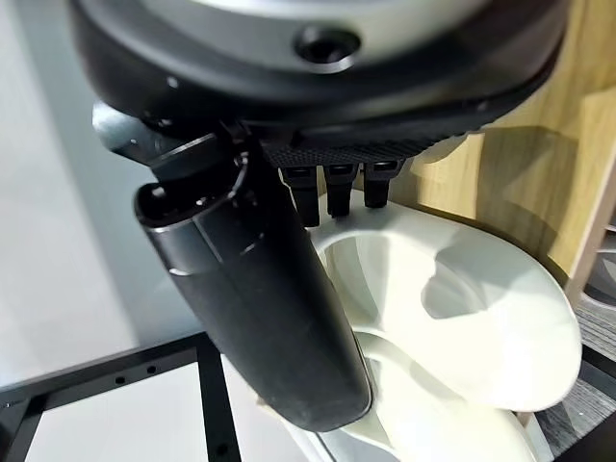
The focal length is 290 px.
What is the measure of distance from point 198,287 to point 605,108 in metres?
0.147

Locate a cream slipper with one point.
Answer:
[453, 318]

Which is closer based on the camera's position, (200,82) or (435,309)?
(200,82)

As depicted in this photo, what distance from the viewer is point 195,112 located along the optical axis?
52mm

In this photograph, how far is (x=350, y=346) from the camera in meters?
0.094

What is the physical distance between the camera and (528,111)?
0.424 feet

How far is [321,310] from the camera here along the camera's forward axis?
7.9 cm

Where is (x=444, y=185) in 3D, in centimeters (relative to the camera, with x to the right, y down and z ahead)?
(8.7, -3.4, 18.2)

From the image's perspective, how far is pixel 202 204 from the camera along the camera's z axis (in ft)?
0.183

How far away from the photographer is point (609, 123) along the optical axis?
0.335ft

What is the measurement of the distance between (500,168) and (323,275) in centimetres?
12.3

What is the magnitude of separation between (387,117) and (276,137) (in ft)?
0.073

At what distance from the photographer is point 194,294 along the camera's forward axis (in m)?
0.064

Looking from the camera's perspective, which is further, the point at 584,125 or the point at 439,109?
the point at 584,125

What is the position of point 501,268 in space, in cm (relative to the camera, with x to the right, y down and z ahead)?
(8.5, 1.2, 12.6)

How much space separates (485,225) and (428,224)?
0.042 m

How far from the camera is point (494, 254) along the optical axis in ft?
0.428

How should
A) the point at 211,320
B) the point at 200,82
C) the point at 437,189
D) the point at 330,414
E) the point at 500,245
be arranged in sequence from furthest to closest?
1. the point at 437,189
2. the point at 500,245
3. the point at 330,414
4. the point at 211,320
5. the point at 200,82
